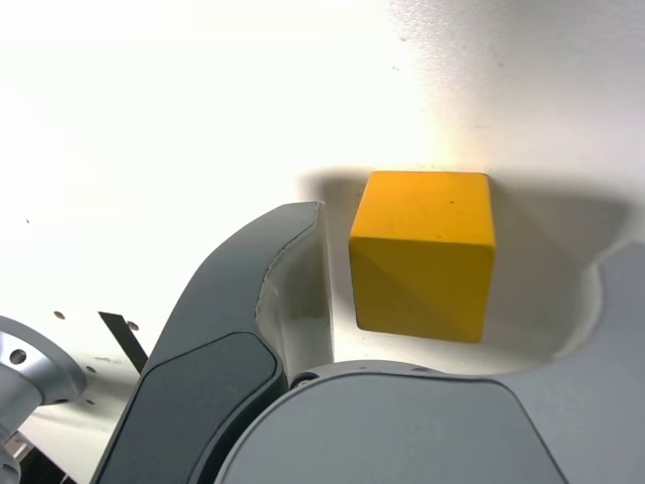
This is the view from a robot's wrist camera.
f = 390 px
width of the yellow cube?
About 3.7 centimeters
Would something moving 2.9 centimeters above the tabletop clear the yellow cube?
No
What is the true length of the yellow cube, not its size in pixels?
About 5.4 centimeters
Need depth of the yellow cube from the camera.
About 10.2 centimeters
